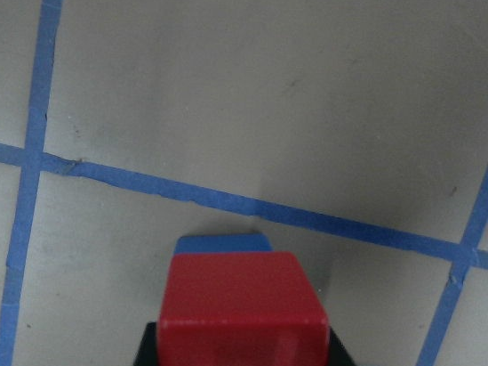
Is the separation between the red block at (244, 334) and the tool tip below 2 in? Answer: yes
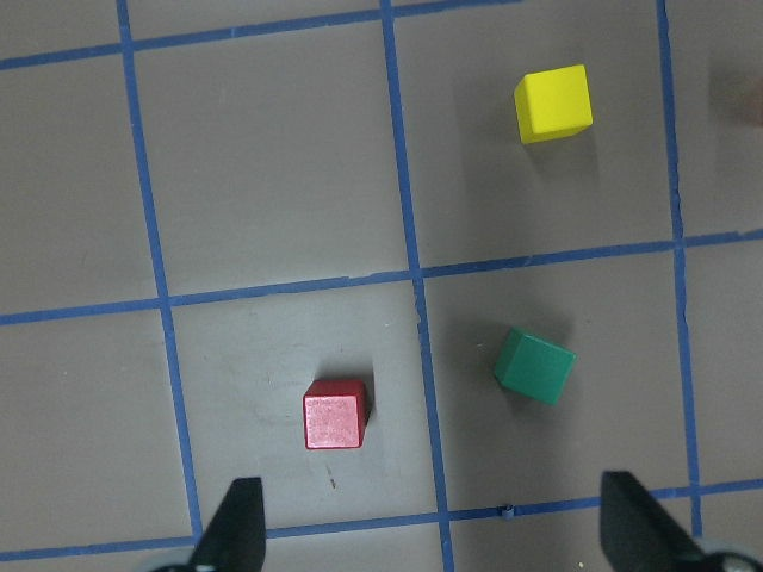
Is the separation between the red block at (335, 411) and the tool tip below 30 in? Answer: yes
